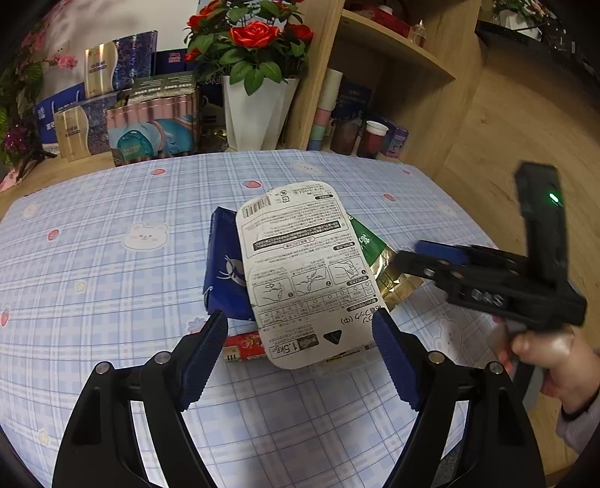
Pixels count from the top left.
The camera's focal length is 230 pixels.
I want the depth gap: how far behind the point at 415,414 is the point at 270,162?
It's 10.8 in deeper.

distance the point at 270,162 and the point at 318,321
That's roughly 13.9 in.

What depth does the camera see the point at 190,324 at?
Looks like 7.5 in.

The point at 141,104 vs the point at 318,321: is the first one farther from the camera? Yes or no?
yes

